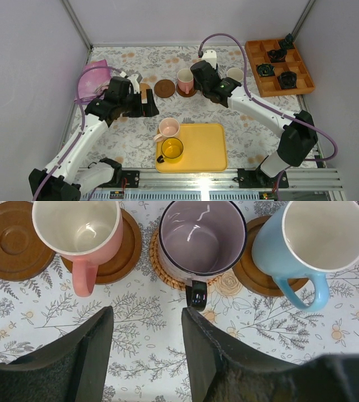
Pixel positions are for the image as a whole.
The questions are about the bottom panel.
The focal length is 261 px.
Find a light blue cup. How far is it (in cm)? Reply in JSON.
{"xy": [319, 235], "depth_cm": 28.7}
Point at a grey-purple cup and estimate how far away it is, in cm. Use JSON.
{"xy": [201, 231], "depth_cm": 34.0}
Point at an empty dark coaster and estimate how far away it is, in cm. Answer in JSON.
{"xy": [14, 239], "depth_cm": 34.5}
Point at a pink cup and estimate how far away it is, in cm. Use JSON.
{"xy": [76, 215], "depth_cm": 30.8}
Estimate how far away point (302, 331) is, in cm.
33.8
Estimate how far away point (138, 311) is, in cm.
33.9
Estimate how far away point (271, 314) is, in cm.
34.0
